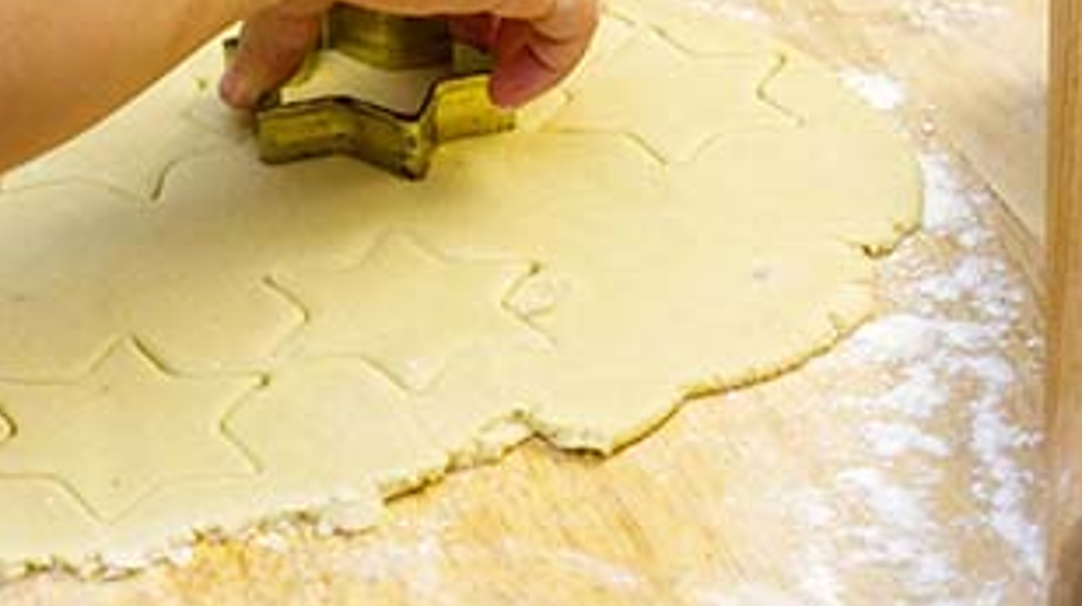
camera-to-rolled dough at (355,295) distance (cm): 94.3
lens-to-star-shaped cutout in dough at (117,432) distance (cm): 90.3
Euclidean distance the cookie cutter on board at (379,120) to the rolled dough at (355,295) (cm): 5.6
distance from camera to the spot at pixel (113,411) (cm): 90.9
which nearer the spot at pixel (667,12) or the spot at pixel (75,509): spot at pixel (75,509)
